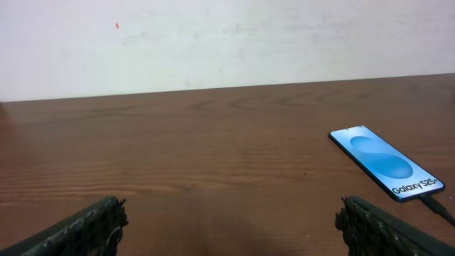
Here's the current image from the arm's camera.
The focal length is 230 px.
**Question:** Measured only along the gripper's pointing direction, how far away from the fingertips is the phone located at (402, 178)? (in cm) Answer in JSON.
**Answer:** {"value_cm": 18}

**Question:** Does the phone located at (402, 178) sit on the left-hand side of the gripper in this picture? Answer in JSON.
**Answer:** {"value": false}

